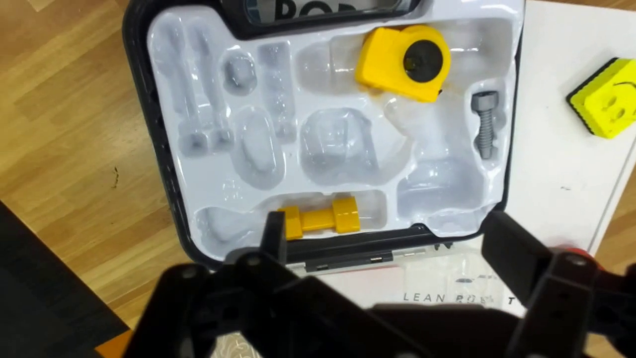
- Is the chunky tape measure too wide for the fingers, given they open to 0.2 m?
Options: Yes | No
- No
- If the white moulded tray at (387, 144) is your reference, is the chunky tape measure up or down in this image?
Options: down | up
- up
